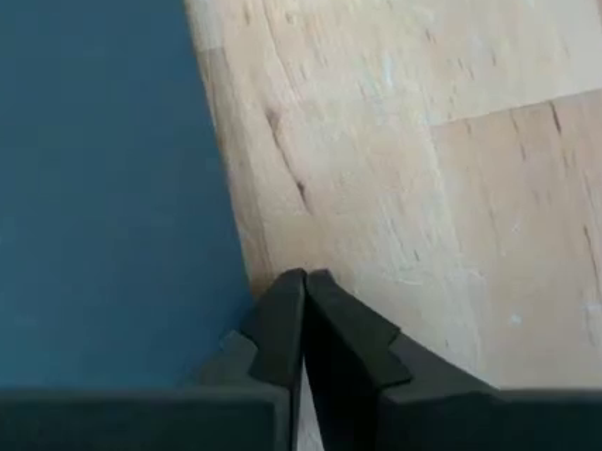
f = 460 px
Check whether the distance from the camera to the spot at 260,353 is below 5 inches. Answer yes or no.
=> Yes
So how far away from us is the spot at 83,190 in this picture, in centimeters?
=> 10.7 centimeters
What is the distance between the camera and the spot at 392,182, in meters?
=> 0.106 meters
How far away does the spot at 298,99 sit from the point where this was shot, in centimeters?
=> 10.7 centimeters
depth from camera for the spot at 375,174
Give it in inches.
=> 4.2 inches
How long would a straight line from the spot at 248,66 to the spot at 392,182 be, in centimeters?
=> 4.3 centimeters
